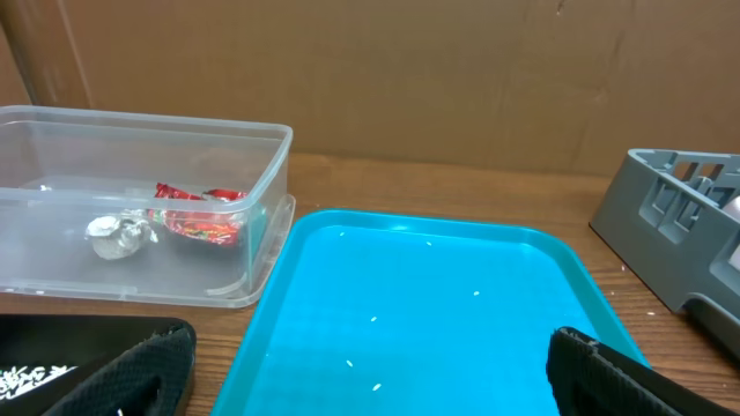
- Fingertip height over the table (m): 0.167
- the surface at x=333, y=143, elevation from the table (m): 0.020
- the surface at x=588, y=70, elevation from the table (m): 0.164
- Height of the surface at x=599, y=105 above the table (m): 0.116
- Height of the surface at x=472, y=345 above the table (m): 0.000
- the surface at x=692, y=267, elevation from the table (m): 0.047
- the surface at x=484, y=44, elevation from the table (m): 0.186
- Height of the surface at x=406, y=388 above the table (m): 0.000
